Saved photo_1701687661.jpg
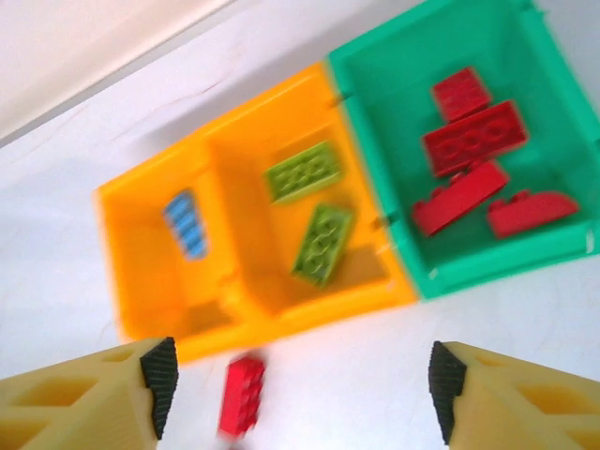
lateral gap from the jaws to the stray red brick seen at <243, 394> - 5.0 cm to the left
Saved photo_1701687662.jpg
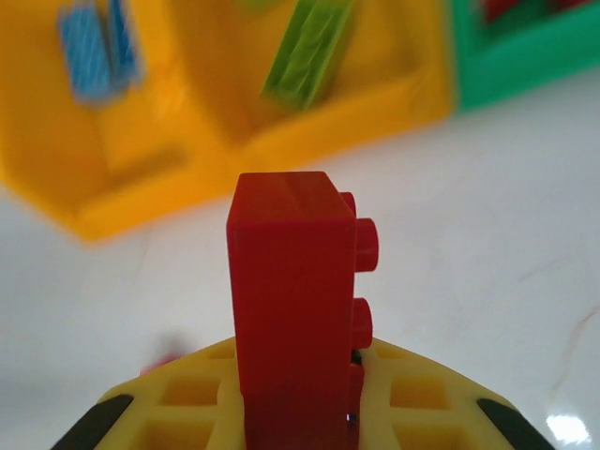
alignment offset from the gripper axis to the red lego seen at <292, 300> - 0.2 cm to the left; 3.6 cm up
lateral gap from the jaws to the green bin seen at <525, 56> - 9.7 cm to the right
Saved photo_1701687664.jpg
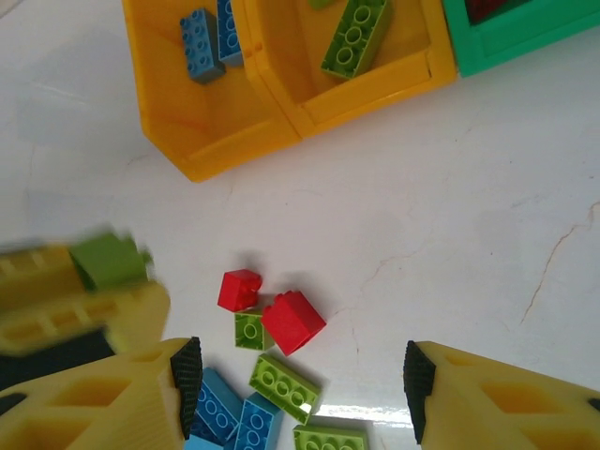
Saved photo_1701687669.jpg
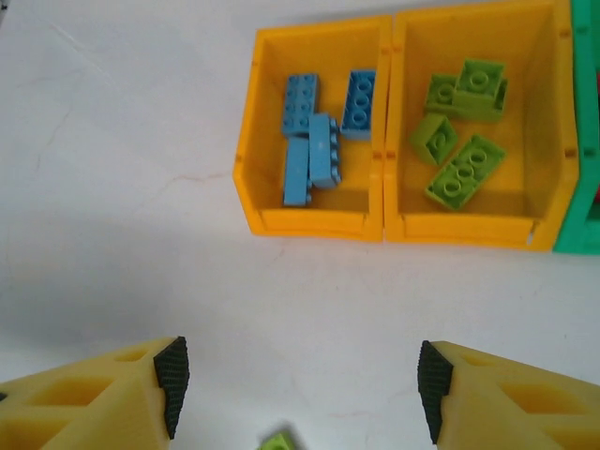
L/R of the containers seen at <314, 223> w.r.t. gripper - right
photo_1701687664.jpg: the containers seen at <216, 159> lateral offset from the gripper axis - 7.7 cm to the left
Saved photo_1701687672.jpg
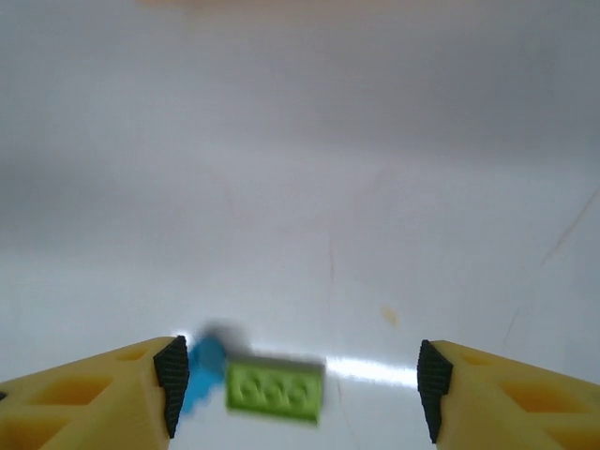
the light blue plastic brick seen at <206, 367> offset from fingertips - 5.9 cm to the left; 10.8 cm down; 9.3 cm forward
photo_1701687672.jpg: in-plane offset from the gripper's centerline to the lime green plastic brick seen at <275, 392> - 1.7 cm to the left; 13.5 cm down
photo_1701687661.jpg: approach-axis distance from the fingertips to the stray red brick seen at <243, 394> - 14.8 cm
